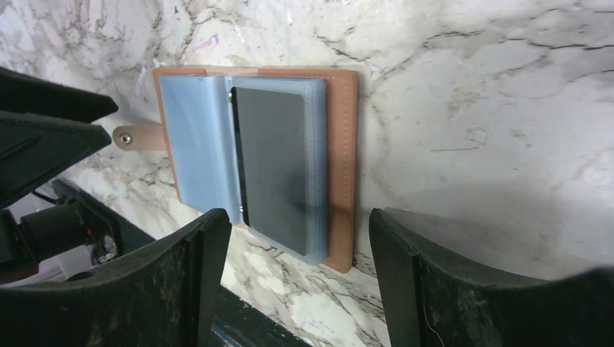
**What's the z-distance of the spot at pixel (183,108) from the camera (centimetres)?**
20.0 cm.

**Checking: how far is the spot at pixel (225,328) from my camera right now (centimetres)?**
28.8 cm.

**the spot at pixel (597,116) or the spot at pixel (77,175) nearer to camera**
The spot at pixel (597,116).

